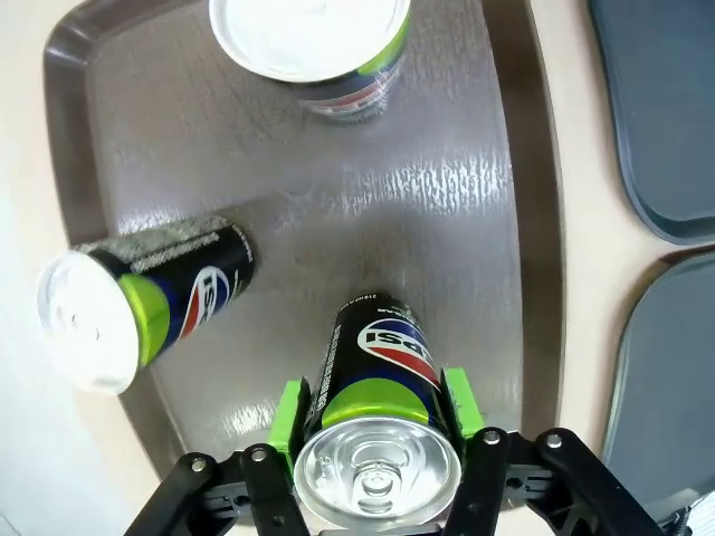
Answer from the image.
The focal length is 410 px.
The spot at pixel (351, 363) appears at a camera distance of 5.6 in.
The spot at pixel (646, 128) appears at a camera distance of 7.4 in.
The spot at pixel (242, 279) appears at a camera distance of 8.2 in.
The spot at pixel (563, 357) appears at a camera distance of 8.3 in.
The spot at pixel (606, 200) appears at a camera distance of 8.0 in.
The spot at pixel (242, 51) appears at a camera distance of 3.4 in.
